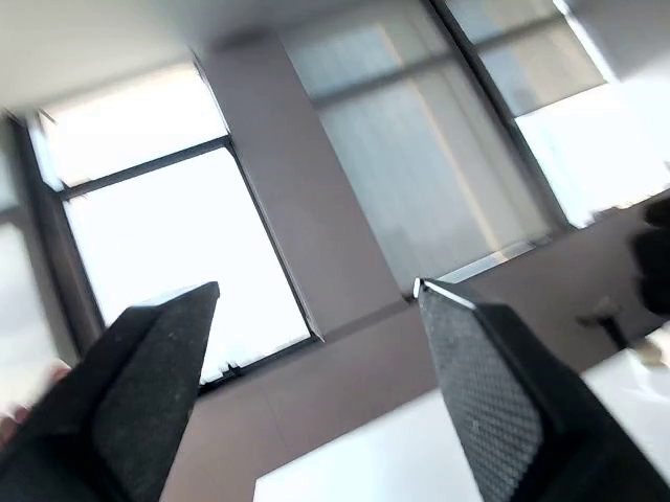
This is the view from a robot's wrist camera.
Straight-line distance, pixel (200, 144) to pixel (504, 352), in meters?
Around 1.90 metres.
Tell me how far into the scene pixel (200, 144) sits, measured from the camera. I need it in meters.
Around 1.70 metres.
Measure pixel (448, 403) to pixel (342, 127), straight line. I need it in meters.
Around 1.90 metres.
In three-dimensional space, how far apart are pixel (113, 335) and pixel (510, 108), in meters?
Around 2.28 metres.
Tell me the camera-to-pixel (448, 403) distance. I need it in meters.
Around 0.09 metres.
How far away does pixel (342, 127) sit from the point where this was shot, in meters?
Around 1.79 metres.
